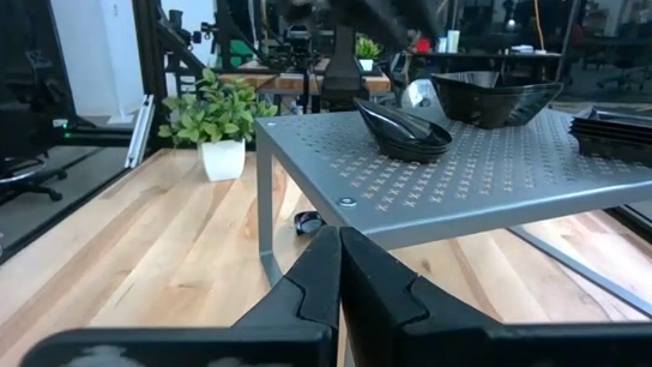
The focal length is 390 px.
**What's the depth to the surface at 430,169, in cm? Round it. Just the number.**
25

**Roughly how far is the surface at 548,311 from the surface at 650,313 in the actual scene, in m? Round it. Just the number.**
0.09

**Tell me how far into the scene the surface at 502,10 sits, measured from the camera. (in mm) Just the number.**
4070

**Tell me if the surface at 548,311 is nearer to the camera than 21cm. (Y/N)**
N.

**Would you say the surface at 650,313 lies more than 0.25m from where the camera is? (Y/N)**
Y.

